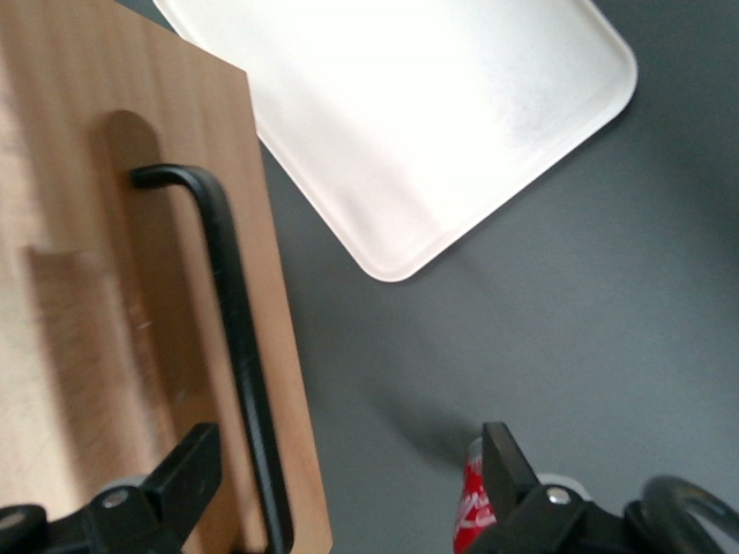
The handle located at (232, 313) and point (297, 268) sit about 28 centimetres from each other.
Point (622, 495) and point (293, 136) sit about 44 centimetres from each other.
Point (326, 130) and point (468, 335) sit about 22 centimetres from each other.
Point (452, 424) and point (435, 453) sit about 4 centimetres from each other.
The range from the camera to the handle located at (232, 313) is 16 centimetres.
